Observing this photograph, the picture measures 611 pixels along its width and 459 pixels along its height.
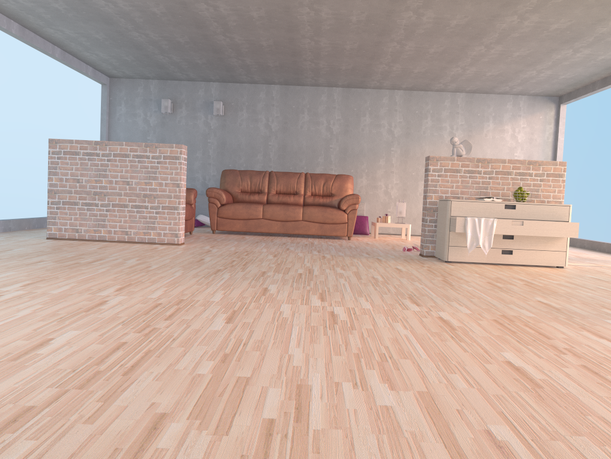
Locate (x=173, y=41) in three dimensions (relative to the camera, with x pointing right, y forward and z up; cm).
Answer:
(-169, 680, 239)

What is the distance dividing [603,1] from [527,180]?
1.75 metres

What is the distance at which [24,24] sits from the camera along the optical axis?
20.9ft

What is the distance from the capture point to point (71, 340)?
1.92m

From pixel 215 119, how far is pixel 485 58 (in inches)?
177

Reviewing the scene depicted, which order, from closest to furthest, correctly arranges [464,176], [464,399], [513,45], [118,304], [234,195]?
[464,399], [118,304], [464,176], [513,45], [234,195]

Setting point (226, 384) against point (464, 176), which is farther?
point (464, 176)

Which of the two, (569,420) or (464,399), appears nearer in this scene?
(569,420)

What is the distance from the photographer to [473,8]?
5.19 metres

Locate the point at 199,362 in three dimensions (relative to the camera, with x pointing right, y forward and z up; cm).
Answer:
(-35, 174, -43)

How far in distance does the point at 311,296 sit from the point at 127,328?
1.17m

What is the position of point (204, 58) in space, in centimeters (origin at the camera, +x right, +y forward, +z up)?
(-143, 753, 242)

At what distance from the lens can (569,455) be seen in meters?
1.20

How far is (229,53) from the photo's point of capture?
7.22 meters

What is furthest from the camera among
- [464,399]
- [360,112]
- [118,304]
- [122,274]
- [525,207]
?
[360,112]

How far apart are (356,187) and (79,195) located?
15.9 ft

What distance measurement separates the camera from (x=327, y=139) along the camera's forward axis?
9145 millimetres

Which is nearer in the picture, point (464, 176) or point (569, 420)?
point (569, 420)

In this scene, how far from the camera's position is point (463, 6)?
514 centimetres

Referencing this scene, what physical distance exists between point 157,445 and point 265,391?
41 centimetres

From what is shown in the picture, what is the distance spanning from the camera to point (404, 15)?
5475mm

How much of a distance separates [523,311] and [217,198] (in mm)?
5278

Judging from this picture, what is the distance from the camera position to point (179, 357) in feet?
5.87
